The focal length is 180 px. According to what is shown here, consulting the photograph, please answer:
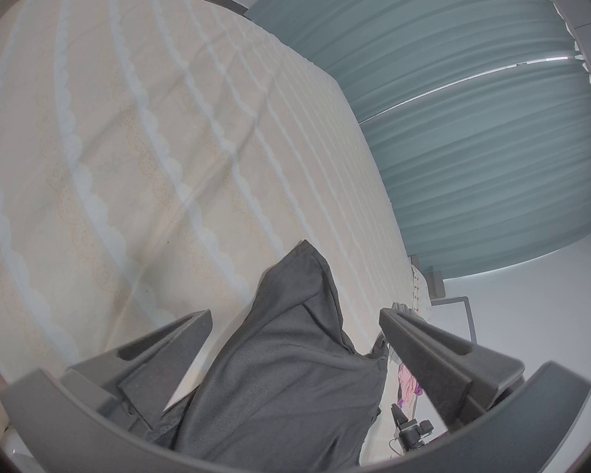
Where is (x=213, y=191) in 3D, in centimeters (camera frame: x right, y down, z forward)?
(-8.5, -4.6, 17.7)

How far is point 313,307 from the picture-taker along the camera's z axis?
0.843ft

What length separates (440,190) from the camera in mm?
1221

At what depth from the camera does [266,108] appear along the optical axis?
27.5 cm

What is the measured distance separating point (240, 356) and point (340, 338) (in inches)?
7.18

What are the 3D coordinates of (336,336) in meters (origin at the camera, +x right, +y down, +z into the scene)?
(0.065, 0.159, 0.272)

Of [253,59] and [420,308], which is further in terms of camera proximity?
[420,308]

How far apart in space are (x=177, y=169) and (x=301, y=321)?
0.23 meters

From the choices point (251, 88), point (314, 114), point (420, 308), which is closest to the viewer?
point (251, 88)

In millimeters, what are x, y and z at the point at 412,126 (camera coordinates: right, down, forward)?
(876, -807, 1086)

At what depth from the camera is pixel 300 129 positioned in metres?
0.35

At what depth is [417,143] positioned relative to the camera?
113.6 cm

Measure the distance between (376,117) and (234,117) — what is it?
1.40 meters

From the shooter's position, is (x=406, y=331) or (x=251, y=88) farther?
(x=251, y=88)

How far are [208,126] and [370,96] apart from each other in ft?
4.82

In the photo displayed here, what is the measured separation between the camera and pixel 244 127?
0.23 meters

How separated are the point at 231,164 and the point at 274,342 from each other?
21.1 centimetres

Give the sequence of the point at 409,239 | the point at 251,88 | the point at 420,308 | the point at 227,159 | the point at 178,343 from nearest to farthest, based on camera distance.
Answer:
the point at 178,343 < the point at 227,159 < the point at 251,88 < the point at 420,308 < the point at 409,239

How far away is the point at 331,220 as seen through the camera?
0.37 metres

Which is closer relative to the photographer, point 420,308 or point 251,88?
point 251,88

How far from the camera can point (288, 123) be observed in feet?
1.05

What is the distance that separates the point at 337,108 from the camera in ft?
2.27

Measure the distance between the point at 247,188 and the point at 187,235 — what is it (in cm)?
9.5
